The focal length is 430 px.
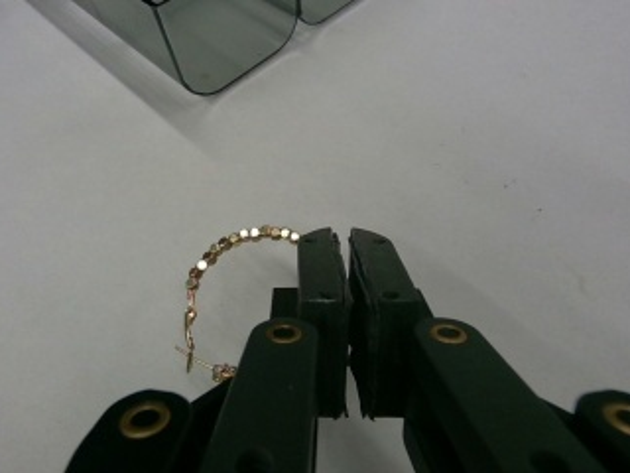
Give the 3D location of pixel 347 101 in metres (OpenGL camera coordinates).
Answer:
(0.013, 0.054, -0.170)

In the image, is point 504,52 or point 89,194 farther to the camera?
point 504,52

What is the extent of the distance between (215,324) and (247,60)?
0.361ft

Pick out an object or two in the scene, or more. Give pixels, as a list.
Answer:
- gold beaded hoop (227, 241)

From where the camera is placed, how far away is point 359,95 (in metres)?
0.17

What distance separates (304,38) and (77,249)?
0.13m

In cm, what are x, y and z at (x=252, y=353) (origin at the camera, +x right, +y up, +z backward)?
(-0.9, -1.8, -6.5)

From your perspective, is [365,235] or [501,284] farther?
[501,284]

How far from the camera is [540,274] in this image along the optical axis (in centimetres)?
13.0

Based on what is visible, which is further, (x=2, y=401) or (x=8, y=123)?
(x=8, y=123)

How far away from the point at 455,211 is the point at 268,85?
0.09m

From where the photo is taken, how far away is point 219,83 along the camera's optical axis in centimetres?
17.2

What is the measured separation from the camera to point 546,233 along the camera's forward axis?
13.7cm

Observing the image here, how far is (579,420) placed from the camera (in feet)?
0.18

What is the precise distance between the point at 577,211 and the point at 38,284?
0.18 metres

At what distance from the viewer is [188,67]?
0.511ft

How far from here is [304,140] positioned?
0.527 feet

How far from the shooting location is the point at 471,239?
0.14 meters
